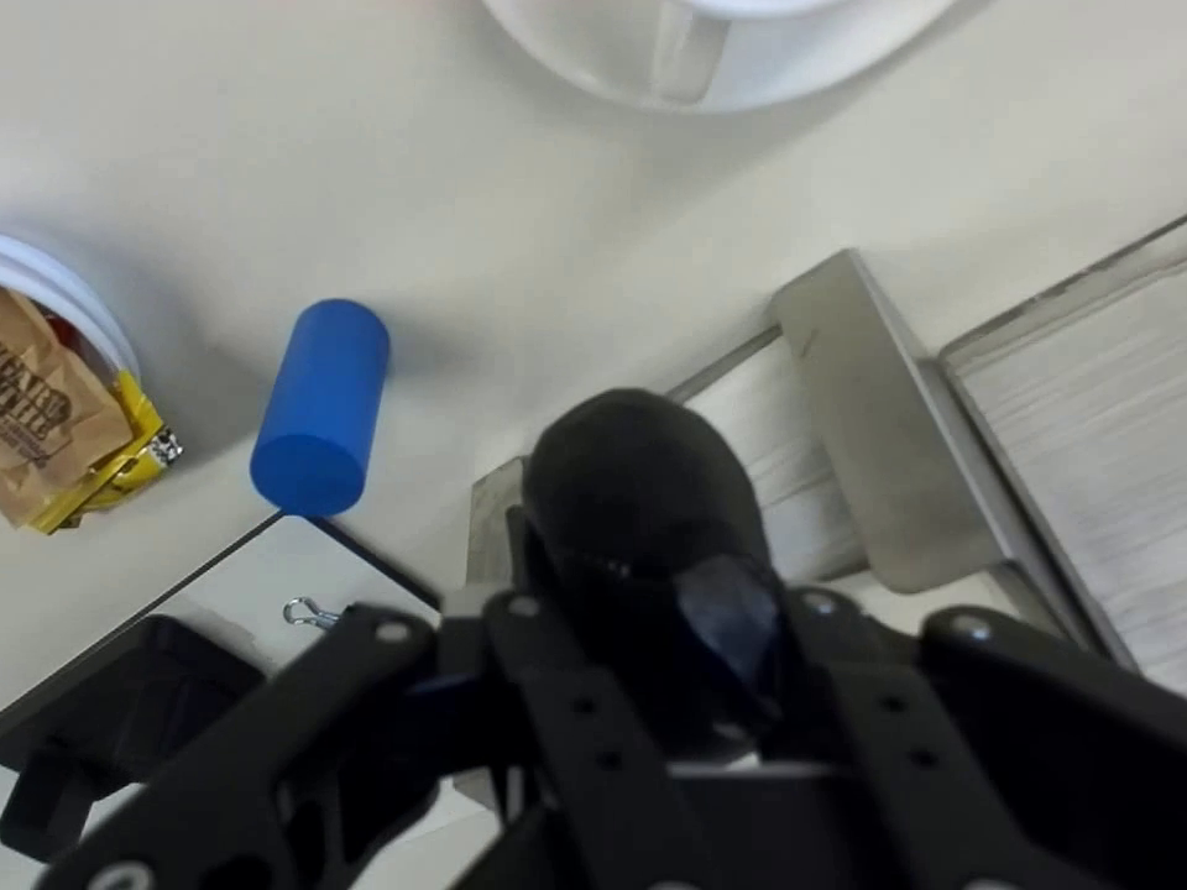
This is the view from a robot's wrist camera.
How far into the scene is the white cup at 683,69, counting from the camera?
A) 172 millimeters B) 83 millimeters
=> A) 172 millimeters
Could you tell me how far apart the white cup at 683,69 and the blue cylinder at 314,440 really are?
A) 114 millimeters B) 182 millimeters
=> A) 114 millimeters
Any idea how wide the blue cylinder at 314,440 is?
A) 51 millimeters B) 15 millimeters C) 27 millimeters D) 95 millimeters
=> C) 27 millimeters
